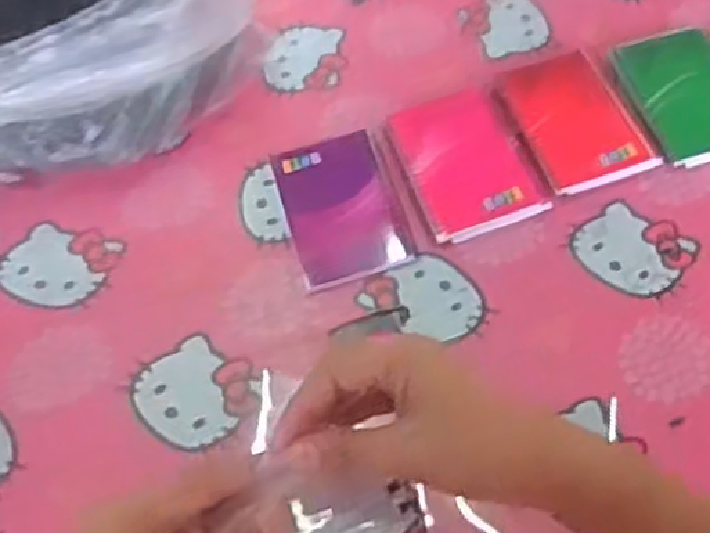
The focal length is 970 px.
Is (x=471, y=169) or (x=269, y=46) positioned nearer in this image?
(x=471, y=169)

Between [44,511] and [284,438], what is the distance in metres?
0.251

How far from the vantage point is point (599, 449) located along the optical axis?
1.414ft

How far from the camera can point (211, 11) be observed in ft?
2.511

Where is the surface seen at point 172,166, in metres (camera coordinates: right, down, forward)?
(-0.145, -0.084, 0.806)

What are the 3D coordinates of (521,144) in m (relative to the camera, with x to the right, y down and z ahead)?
(0.134, -0.098, 0.761)

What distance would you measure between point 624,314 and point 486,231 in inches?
4.72

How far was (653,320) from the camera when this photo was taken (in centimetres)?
66.5

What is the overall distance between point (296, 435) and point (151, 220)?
0.347m

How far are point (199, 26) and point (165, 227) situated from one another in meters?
0.159

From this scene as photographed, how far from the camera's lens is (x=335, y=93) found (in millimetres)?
830

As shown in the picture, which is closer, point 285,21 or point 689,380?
point 689,380

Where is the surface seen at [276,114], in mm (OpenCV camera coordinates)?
(-64, -131, 826)

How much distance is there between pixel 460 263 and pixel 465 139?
11.6 cm

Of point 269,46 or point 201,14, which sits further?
point 269,46

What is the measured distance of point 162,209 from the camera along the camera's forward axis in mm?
779

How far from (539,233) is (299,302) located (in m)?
0.184

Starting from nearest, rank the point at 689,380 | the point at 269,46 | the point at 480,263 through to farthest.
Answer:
the point at 689,380 < the point at 480,263 < the point at 269,46

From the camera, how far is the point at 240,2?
806 millimetres

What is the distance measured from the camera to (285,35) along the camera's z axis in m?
0.876

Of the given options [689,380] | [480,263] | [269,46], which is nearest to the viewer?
[689,380]

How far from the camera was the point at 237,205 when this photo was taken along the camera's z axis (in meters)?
0.769

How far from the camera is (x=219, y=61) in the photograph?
83.1 cm
